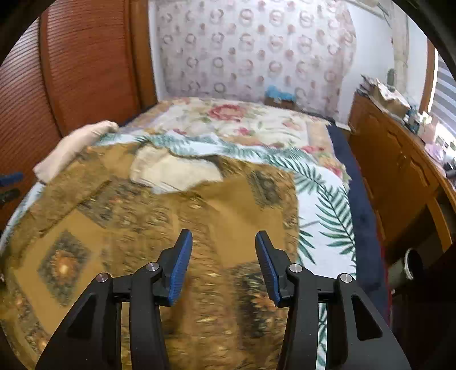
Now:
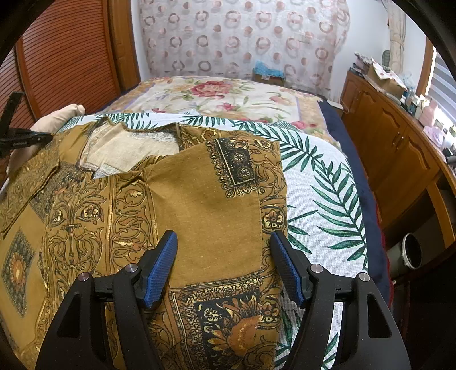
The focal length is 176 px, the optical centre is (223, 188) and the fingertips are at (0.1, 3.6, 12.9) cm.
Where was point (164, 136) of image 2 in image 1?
[206, 163]
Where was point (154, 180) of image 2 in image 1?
[209, 198]
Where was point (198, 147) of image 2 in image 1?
[242, 177]
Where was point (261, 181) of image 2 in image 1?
[282, 201]
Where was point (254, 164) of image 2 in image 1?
[278, 189]
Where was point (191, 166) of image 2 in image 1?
[236, 189]
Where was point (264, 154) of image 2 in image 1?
[285, 182]
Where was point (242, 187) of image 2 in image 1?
[270, 204]
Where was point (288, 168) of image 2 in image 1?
[299, 191]
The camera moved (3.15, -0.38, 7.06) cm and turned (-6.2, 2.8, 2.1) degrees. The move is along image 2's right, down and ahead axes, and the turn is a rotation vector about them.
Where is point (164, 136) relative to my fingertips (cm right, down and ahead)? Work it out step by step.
In image 1: (206, 163)
Lens distortion: too large to triangulate
Estimated depth ≈ 19.1 cm
Right of the camera ≈ -6.8 cm
Down from the camera ≈ -6.1 cm
From the fingertips = (right, down, depth) - fingertips = (-6.8, -6.1, 19.1) - (0.1, 3.6, 12.9) = (-6.9, -9.7, 6.2) cm
If I closed now, would that point be between the fingertips? no
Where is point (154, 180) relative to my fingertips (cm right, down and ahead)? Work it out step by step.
In image 1: (209, 198)
Lens distortion: too large to triangulate
Estimated depth ≈ 14.1 cm
Right of the camera ≈ -5.8 cm
Down from the camera ≈ -0.7 cm
From the fingertips = (right, down, depth) - fingertips = (-5.8, -0.7, 14.1) - (0.1, 3.6, 12.9) = (-5.9, -4.3, 1.2) cm
If I closed now, would that point be between the fingertips? no
